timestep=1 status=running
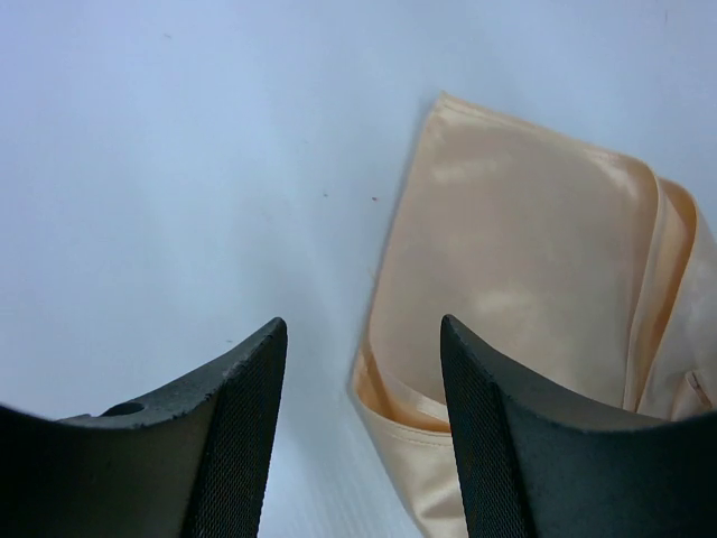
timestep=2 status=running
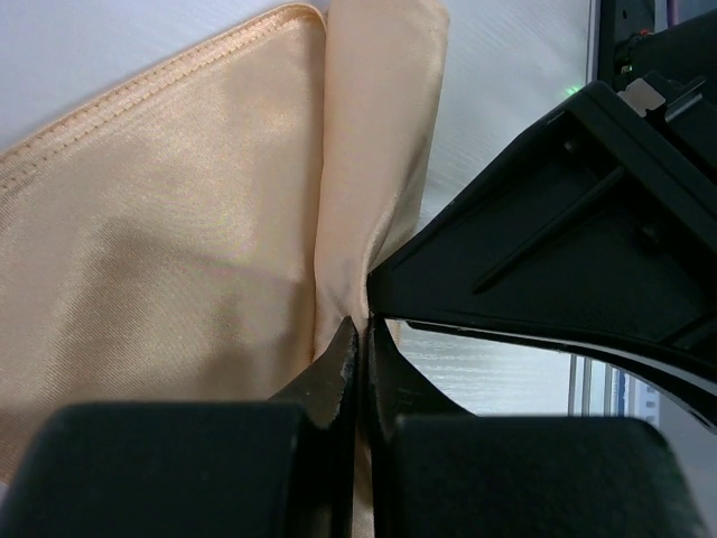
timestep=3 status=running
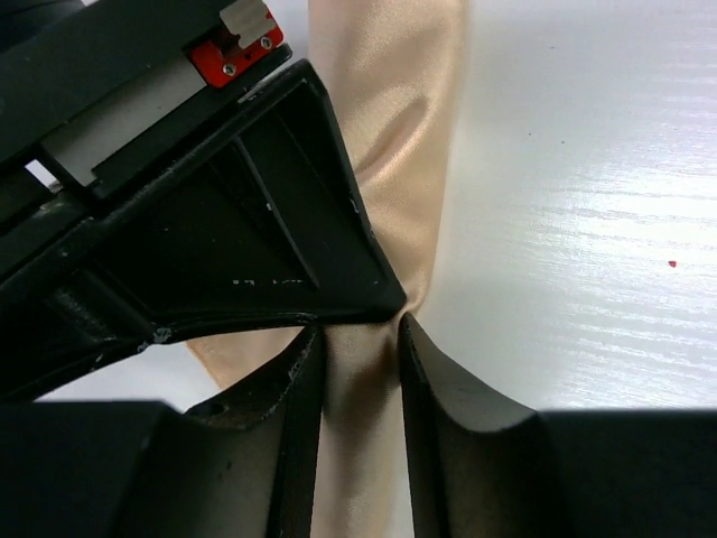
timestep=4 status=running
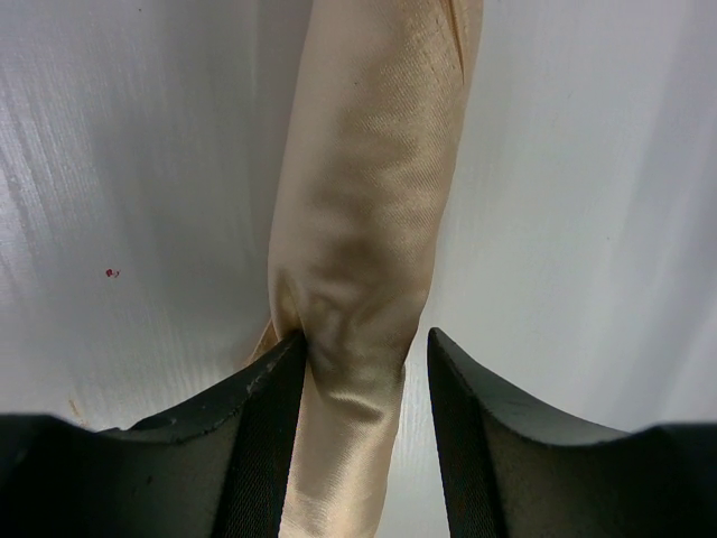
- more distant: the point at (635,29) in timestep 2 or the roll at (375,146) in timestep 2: the point at (635,29) in timestep 2
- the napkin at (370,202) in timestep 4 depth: 4.7 inches
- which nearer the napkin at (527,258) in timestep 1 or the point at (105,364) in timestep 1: the point at (105,364) in timestep 1
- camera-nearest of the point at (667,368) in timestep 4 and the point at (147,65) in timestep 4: the point at (147,65) in timestep 4
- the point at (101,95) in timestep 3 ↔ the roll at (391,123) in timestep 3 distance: 3.7 inches
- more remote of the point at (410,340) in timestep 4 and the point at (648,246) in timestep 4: the point at (648,246) in timestep 4
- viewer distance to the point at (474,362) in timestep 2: 8.4 inches
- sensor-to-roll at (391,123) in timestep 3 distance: 5.7 inches
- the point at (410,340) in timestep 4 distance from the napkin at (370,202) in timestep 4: 1.9 inches
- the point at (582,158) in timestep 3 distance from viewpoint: 5.5 inches
